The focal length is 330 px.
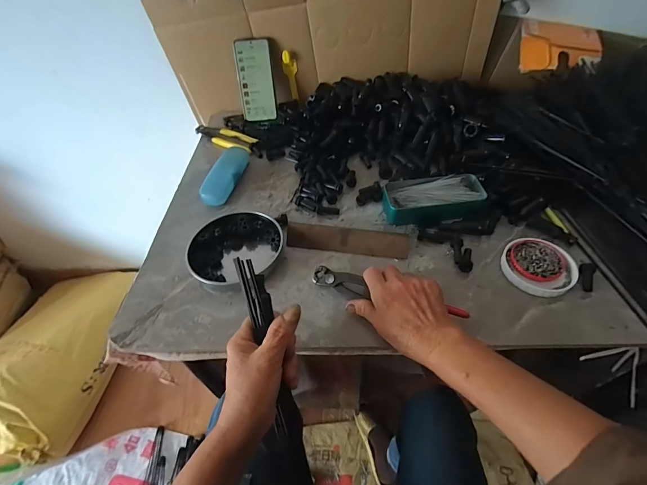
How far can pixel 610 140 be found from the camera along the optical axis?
1.692 feet

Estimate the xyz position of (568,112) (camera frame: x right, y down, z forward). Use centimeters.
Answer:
(42.9, -22.7, 57.5)

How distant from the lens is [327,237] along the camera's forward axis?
1.640ft

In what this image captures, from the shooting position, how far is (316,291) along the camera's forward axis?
45.4 cm

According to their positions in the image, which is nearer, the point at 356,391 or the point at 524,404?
the point at 524,404

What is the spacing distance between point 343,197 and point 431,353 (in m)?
0.317

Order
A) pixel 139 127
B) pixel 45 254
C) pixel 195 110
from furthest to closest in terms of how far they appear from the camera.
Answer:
pixel 139 127
pixel 45 254
pixel 195 110

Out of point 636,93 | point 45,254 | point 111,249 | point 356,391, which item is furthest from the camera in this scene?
point 111,249

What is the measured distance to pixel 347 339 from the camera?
1.344ft

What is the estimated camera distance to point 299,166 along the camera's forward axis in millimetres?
634

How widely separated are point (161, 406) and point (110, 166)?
131.5 centimetres

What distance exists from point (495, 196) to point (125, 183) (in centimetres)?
195.0

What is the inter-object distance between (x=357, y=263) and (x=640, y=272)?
14.70 inches

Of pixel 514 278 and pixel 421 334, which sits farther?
pixel 514 278

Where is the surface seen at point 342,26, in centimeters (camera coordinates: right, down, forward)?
(4.0, -44.4, 67.5)

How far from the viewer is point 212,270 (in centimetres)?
47.5

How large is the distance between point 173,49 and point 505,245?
0.771 m

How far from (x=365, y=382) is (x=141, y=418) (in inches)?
29.60

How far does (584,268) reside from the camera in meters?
0.439

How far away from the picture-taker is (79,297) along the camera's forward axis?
4.110 ft

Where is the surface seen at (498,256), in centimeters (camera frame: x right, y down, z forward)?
(25.2, 2.1, 47.2)

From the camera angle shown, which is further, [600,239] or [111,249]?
[111,249]

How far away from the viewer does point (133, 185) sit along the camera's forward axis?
188.9 centimetres
